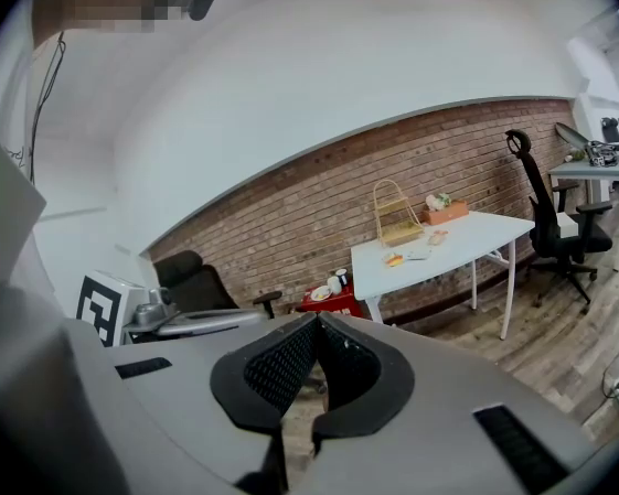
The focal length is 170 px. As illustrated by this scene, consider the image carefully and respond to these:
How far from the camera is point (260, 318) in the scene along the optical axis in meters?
0.160

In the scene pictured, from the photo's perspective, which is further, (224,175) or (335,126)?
(224,175)

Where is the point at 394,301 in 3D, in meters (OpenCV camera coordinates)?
(0.638, 0.421, 1.159)

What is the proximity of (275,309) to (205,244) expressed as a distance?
0.851 m

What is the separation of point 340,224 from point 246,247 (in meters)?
0.755

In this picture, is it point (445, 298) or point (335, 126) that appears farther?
point (445, 298)

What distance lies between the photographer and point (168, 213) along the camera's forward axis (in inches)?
48.25

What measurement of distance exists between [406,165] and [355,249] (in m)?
0.635

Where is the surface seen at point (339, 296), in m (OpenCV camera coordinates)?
(0.185, 0.307, 1.022)

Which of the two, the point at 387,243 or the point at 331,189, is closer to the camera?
the point at 387,243

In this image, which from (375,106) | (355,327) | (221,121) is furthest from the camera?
(221,121)

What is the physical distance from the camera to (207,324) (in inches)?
5.21

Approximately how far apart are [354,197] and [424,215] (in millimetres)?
473

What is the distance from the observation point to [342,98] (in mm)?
731

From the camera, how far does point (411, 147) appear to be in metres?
0.840

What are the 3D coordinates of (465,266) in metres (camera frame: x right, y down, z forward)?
(1.161, 0.168, 0.966)

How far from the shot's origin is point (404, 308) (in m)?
1.155

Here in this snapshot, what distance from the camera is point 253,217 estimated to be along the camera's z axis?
1.211 meters

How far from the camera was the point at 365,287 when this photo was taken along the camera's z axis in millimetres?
574

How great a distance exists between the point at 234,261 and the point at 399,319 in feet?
4.698

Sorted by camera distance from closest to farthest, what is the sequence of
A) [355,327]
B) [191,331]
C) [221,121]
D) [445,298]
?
[355,327] → [191,331] → [221,121] → [445,298]

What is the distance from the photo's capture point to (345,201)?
103.2cm

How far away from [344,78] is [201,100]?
1.064 meters
